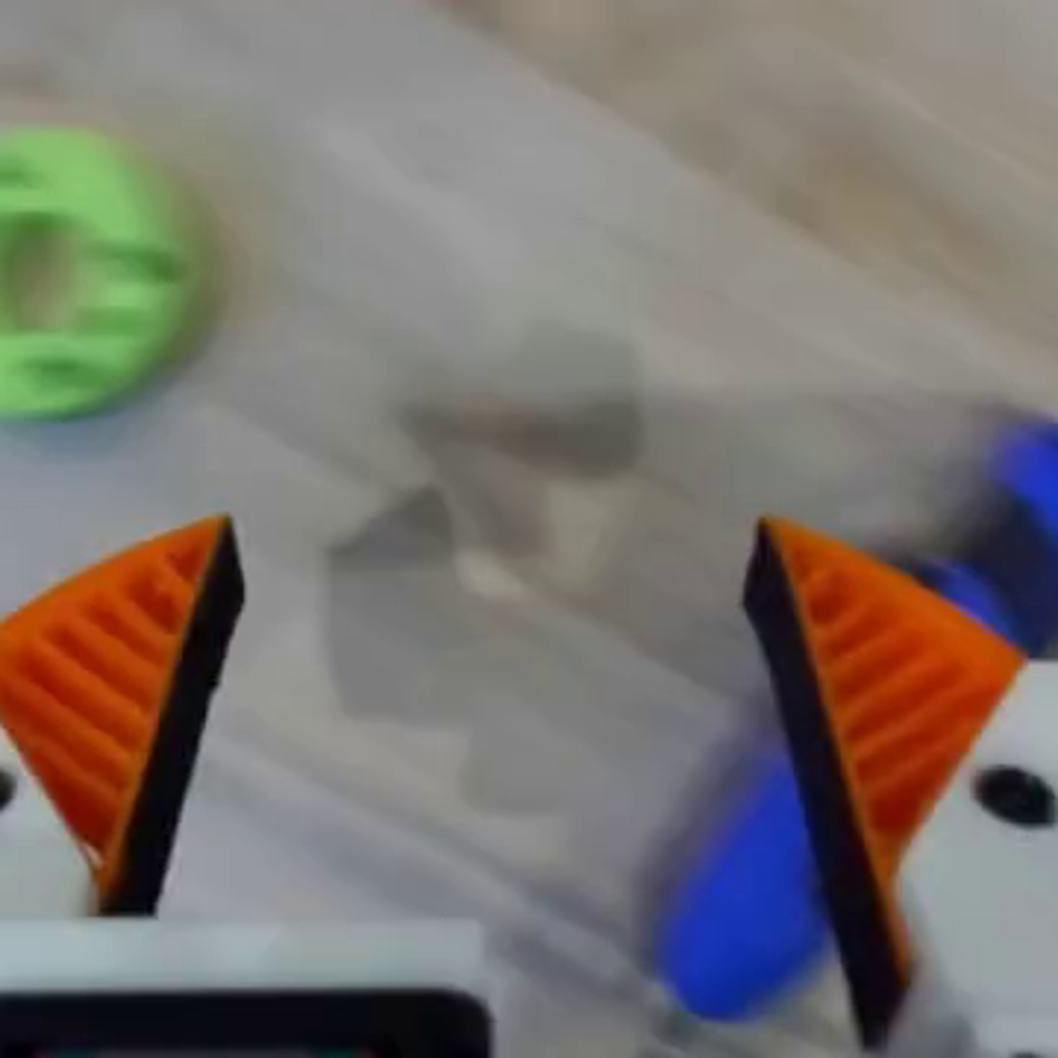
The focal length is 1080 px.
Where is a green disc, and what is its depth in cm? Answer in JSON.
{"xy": [42, 280], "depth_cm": 34.6}
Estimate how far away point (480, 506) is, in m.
0.348
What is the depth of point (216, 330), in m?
0.348
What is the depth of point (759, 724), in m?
0.351
